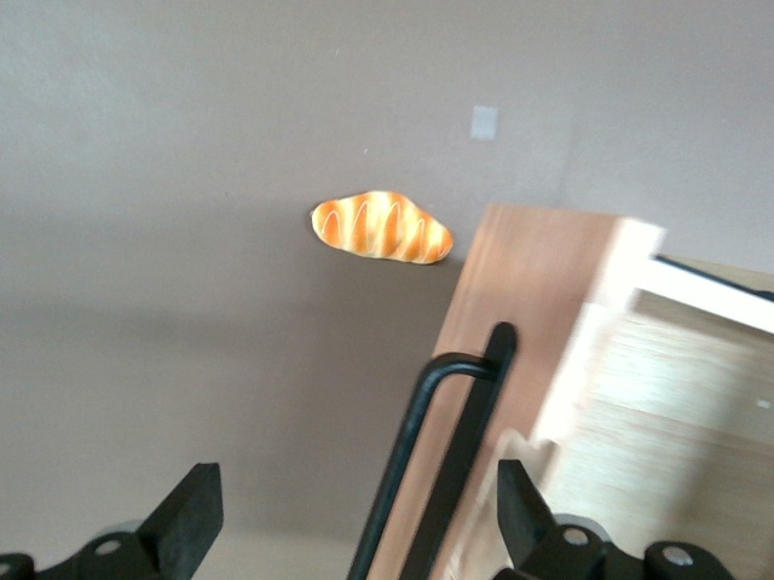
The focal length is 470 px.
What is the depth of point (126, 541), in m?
0.103
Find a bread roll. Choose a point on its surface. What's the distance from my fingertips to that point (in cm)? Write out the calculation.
Where the fingertips would meet: at (355, 447), depth ≈ 16.3 cm
Bread roll: at (381, 228), depth ≈ 42.4 cm
Forward = object depth - fingertip depth = 42.4 - 16.3 = 26.1 cm
Right of the fingertips ≈ 0.4 cm
Down from the fingertips ≈ -11.4 cm
Total distance = sqrt(forward^2 + right^2 + down^2) = sqrt(26.1^2 + 0.4^2 + (-11.4)^2) = 28.5 cm
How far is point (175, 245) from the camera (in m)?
0.435
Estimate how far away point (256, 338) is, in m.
0.465
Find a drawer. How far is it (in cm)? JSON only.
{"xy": [677, 400], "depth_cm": 30.4}
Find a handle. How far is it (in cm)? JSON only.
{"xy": [454, 448], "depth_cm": 22.1}
